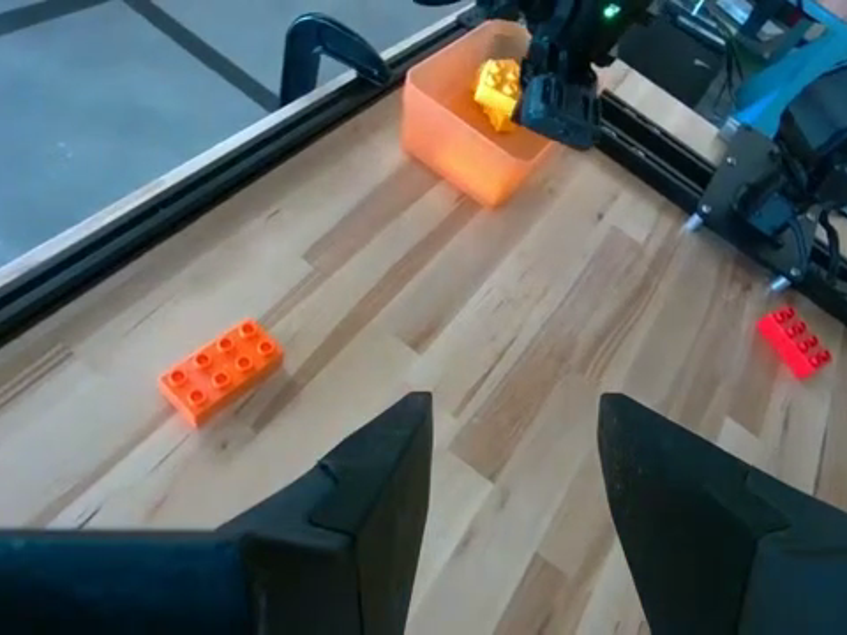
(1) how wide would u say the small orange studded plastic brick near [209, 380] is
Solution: Somewhere near 3.6 cm.
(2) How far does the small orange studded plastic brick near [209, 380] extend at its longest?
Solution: I make the small orange studded plastic brick near [209, 380] about 6.6 cm.
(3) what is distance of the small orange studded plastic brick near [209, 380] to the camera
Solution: Around 32.8 cm.
